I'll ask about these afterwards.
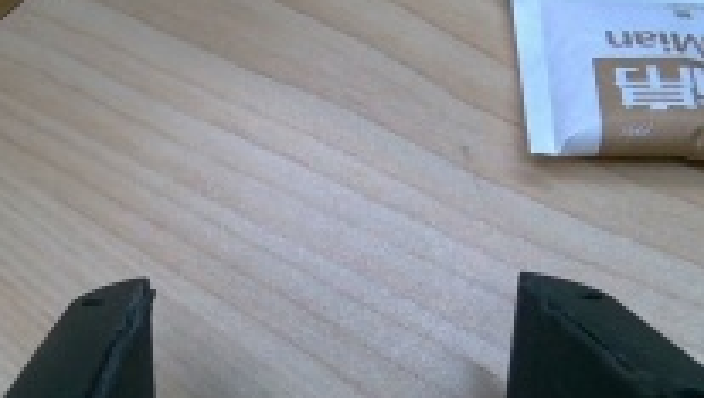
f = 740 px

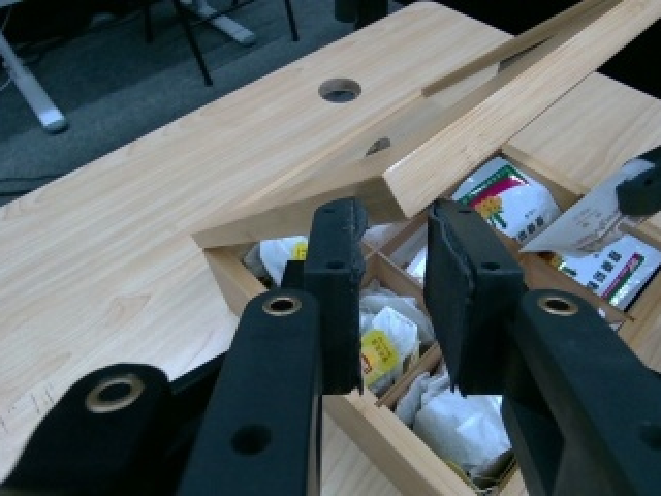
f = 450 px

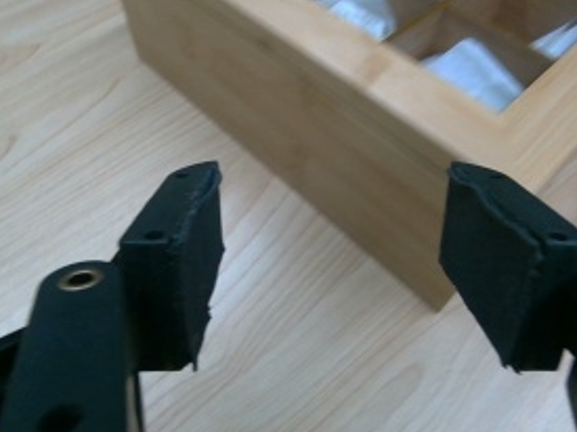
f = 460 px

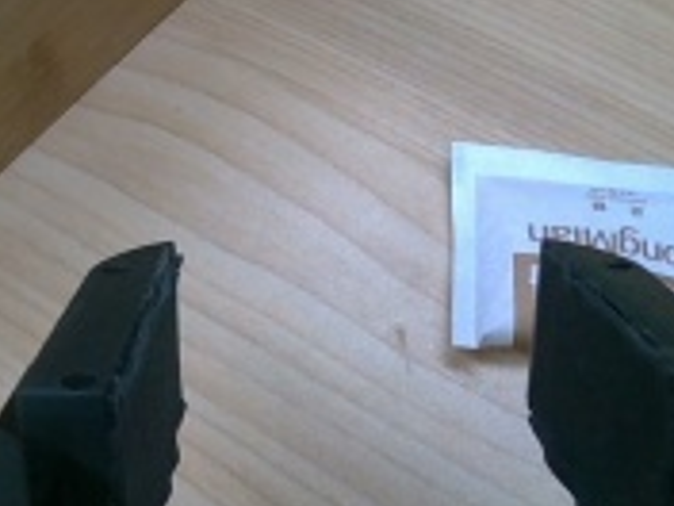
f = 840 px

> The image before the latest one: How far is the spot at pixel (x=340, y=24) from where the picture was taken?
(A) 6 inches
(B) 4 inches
(A)
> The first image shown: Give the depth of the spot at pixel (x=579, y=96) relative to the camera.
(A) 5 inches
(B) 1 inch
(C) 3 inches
(A)
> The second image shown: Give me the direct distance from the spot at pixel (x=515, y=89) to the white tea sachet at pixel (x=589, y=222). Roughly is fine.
4 inches
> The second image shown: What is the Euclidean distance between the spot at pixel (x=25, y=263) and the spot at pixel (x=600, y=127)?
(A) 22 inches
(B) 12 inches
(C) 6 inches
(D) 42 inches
(A)
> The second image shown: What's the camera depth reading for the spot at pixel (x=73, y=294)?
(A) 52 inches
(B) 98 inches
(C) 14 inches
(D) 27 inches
(C)
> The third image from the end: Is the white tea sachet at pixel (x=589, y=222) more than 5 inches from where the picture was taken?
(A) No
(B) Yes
(B)
